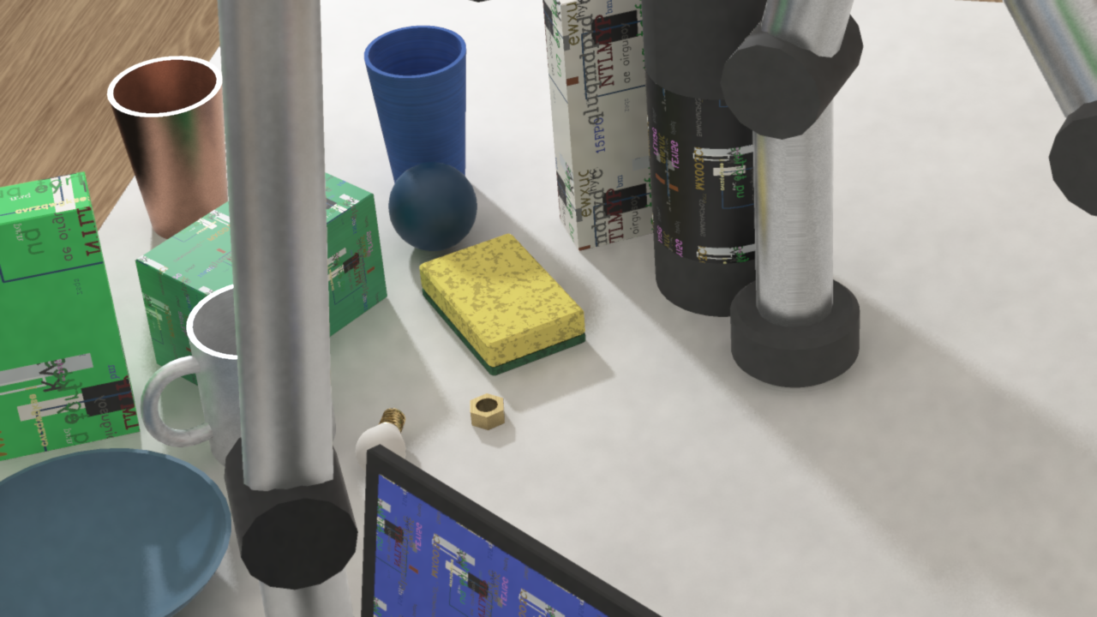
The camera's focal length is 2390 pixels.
How far back from the lens is the ball at (x=433, y=206)? Answer: 1.50 m
Depth estimate for the nut at (x=483, y=414), please. Answer: 1.38 m
The cup at (x=173, y=138): less than 3 m from camera? True or false? Answer: True
How far are the cup at (x=173, y=138) and the sponge at (x=502, y=304) from each other? Answer: 0.24 m
